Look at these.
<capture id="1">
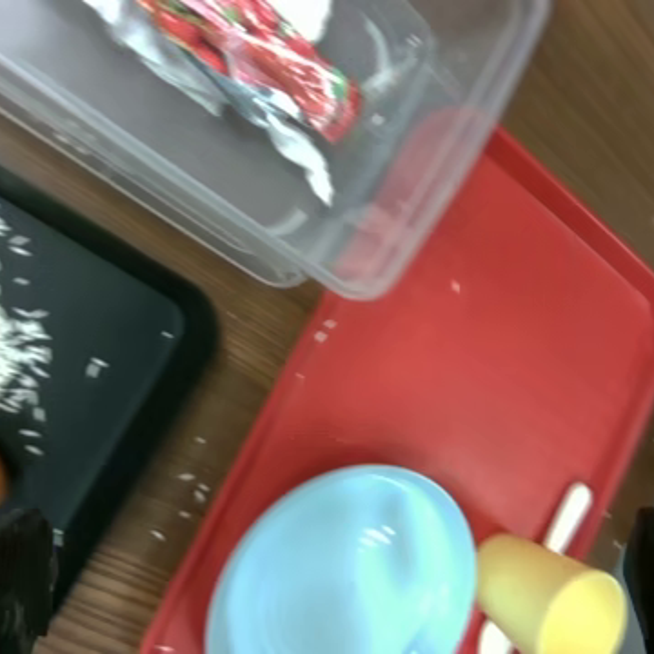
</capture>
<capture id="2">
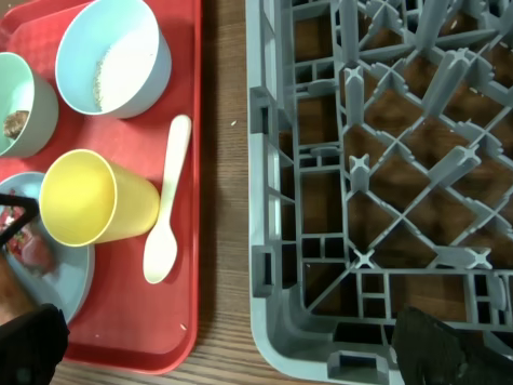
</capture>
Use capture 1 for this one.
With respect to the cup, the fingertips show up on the left side of the frame.
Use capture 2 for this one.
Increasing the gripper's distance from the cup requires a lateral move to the right.
